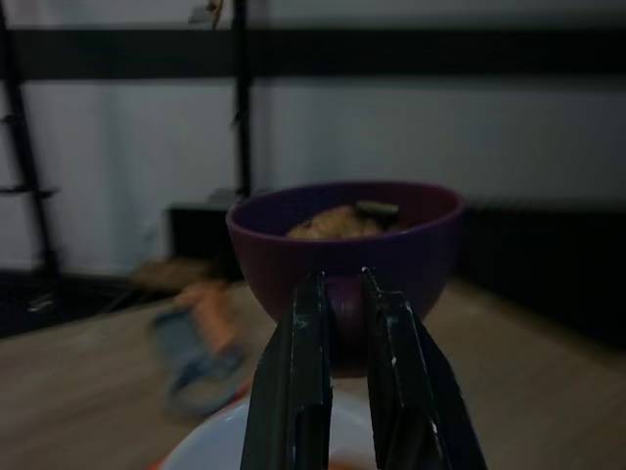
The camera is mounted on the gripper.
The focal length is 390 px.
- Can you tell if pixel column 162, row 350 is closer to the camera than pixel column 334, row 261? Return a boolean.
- false
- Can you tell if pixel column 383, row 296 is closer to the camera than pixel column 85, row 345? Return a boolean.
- true
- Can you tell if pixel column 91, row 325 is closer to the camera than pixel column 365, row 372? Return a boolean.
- false
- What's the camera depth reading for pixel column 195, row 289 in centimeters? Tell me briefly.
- Pixel column 195, row 289 sits 49 cm from the camera.
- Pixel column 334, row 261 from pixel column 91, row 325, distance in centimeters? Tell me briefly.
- Measured point to point, pixel column 334, row 261 and pixel column 91, row 325 are 48 cm apart.
